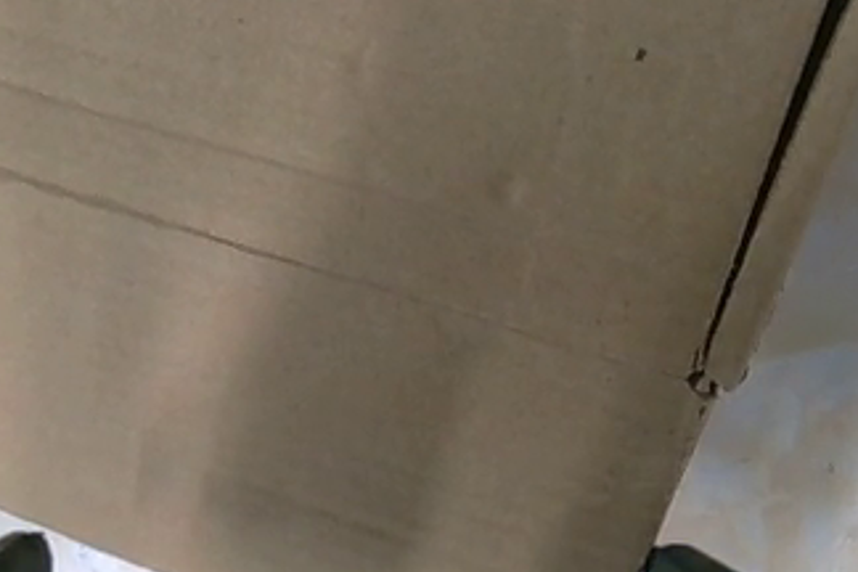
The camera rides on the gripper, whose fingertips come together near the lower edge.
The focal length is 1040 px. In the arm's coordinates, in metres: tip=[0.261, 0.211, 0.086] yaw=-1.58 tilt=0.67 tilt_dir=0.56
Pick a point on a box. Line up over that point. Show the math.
Box: at (268, 178)
Spot straight below the gripper: (358, 541)
Gap right in the image ≈ -0.012 m
Gap up in the image ≈ 0.053 m
Image right, in the arm's axes = (cos(yaw), sin(yaw)) = (cos(-1.58), sin(-1.58)) = (-0.009, -1.000)
Image up, in the arm's axes = (-sin(yaw), cos(yaw)) = (1.000, -0.009)
Move = gap right · image right + gap up · image up = -0.012 · (-0.009, -1.000) + 0.053 · (1.000, -0.009) = (0.053, 0.012) m
New position = tip + move = (0.261, 0.211) + (0.053, 0.012) = (0.314, 0.223) m
Length of the move = √(0.053² + 0.012²) = 0.054 m
Lined up before moving (within 0.02 m)? 0.054 ≥ 0.02, so no
